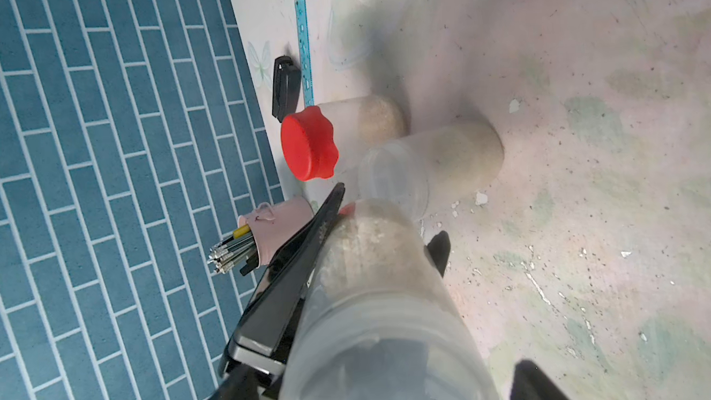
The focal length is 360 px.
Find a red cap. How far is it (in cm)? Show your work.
Pixel: (307, 130)
Edge pixels: (302, 111), (316, 177)
Size in pixels = √((316 − 302)² + (177 − 111)²) = 67 px
Real size ≈ 6.4 cm
Distance from the camera = focal length × real size ÷ size in pixels = 360 × 6.4 ÷ 67 = 34.4 cm
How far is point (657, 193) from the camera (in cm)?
24.9
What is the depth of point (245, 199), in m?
0.79
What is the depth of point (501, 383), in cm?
40.5
